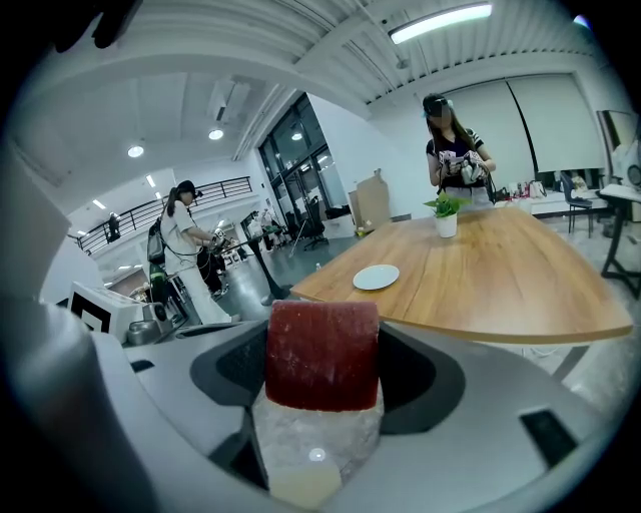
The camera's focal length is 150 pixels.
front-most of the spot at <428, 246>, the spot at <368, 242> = The spot at <428, 246>
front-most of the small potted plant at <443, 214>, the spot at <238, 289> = The small potted plant at <443, 214>
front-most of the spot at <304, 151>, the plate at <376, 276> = The plate at <376, 276>
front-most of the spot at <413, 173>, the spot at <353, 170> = The spot at <413, 173>
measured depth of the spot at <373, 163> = 296 cm
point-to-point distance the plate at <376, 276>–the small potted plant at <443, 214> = 41 cm
